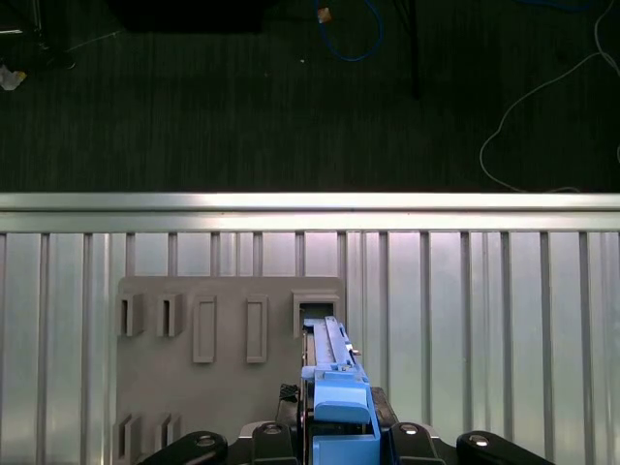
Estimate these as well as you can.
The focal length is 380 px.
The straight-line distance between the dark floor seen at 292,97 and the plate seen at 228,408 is 102.3 centimeters.
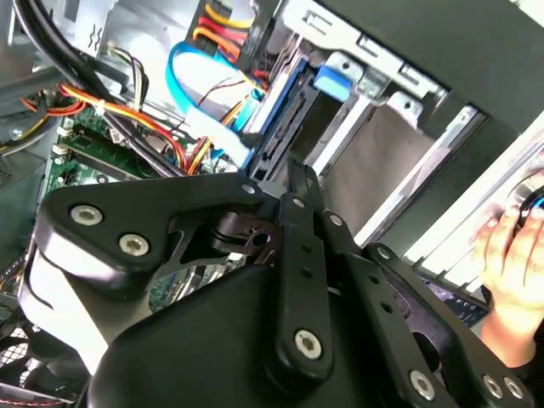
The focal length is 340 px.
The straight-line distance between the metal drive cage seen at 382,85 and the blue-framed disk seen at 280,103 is 4.9 centimeters.
